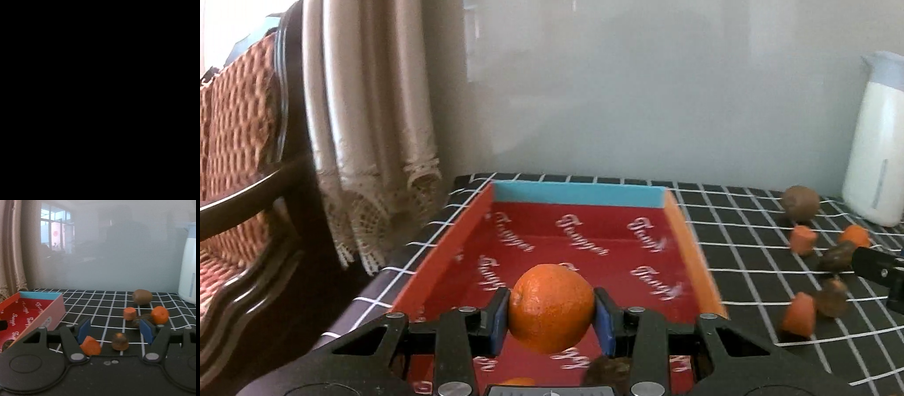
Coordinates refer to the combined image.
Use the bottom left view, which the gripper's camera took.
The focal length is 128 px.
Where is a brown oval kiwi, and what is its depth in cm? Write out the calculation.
Position in the image: (142, 297)
Edge pixels: (132, 298), (152, 296)
Size in the image = sqrt((152 - 132)^2 + (298 - 296)^2) = 20 px
True size: about 5.9 cm
Distance from the camera = focal length * true size / size in the image = 128 * 5.9 / 20 = 37.8 cm
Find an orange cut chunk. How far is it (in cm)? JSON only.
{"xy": [90, 346], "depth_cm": 18.8}
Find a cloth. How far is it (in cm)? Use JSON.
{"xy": [184, 316], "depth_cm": 29.0}
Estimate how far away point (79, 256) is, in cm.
48.5
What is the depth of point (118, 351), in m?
0.205
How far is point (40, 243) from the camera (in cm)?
48.7
